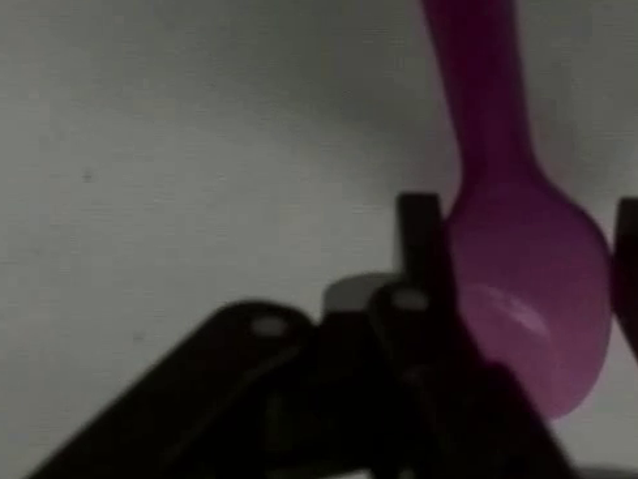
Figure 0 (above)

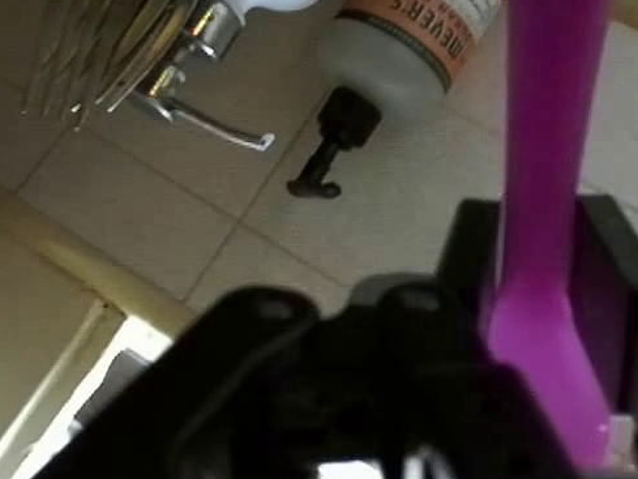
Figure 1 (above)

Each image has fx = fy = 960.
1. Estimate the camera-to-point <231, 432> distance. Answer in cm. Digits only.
10.4
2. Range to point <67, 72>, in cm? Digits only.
32.1
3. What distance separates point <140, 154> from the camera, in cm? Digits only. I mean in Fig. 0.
18.1
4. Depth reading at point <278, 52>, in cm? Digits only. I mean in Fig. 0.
17.0
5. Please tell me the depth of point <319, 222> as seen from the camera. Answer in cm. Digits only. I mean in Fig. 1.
47.8
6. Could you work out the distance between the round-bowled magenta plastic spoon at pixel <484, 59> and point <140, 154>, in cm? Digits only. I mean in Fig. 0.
6.9
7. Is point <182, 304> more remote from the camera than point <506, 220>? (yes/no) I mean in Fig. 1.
Yes.
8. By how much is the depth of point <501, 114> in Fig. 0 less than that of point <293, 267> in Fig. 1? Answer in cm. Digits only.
31.8
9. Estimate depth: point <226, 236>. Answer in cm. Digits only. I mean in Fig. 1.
47.9
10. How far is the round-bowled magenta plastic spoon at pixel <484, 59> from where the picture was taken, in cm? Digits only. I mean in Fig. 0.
15.0
